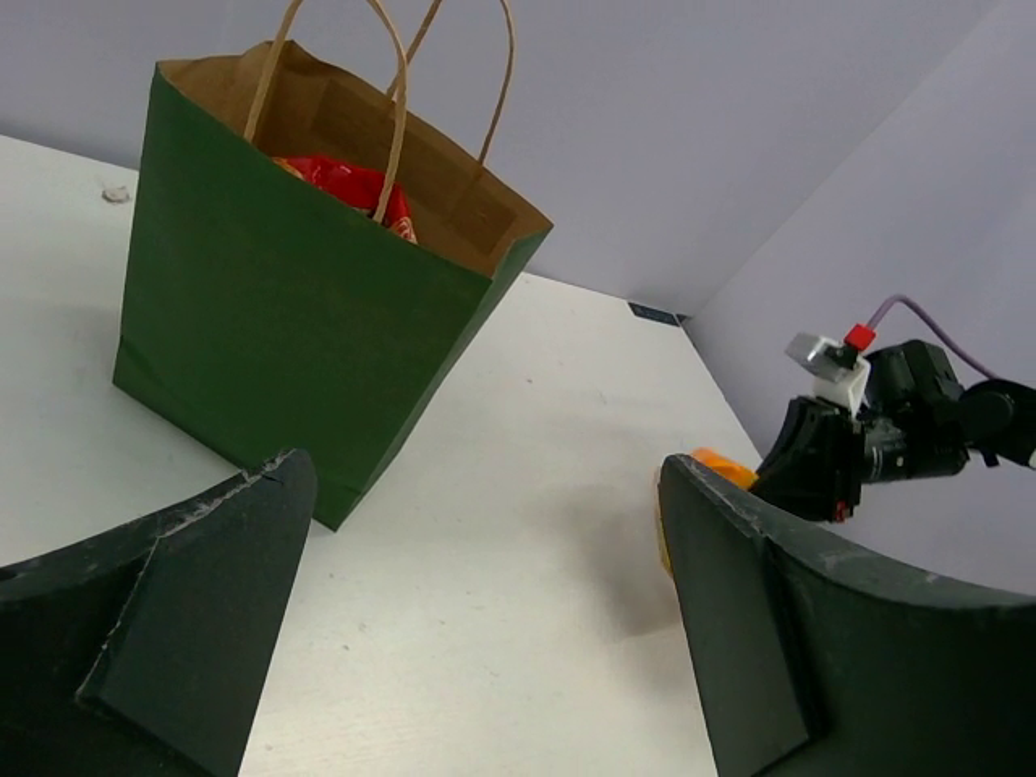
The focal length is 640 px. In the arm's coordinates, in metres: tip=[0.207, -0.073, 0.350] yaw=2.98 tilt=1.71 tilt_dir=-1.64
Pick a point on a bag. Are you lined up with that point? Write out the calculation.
Bag: pixel (285, 324)
Going straight down, the gripper lands: below the image
Gap right in the image ≈ -0.060 m
Gap up in the image ≈ 0.216 m
Image right, in the arm's axes = (cos(yaw), sin(yaw)) = (cos(2.98), sin(2.98)) = (-0.987, 0.161)
Image up, in the arm's axes = (-sin(yaw), cos(yaw)) = (-0.161, -0.987)
Move = gap right × image right + gap up × image up = -0.060 × (-0.987, 0.161) + 0.216 × (-0.161, -0.987) = (0.024, -0.223) m
Goal = tip + move = (0.207, -0.073) + (0.024, -0.223) = (0.231, -0.296) m
Length of the move = √(0.024² + (-0.223)²) = 0.224 m
Lined up (within 0.02 m)? 0.224 ≥ 0.02, so no
